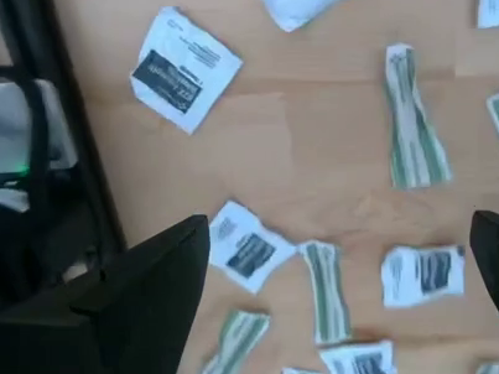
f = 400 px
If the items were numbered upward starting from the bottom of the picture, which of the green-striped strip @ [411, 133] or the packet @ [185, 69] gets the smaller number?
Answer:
the green-striped strip
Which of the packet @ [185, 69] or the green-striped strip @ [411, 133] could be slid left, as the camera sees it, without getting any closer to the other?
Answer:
the packet
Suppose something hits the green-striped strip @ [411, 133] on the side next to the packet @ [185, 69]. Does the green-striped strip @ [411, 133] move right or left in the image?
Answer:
right
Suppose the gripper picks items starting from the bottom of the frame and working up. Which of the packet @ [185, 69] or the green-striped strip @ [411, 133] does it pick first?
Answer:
the green-striped strip
